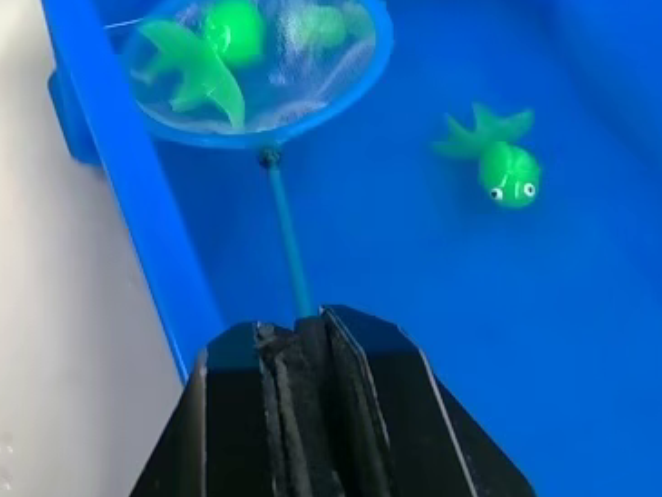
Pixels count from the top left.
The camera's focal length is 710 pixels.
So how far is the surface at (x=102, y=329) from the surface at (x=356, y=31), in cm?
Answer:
11.2 cm
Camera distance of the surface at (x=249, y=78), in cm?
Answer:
20.2 cm
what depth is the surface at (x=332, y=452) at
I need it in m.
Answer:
0.066 m
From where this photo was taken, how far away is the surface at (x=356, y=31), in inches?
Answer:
8.0 in
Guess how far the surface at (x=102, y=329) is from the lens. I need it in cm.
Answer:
20.6 cm
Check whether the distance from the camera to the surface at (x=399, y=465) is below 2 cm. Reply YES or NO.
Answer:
NO
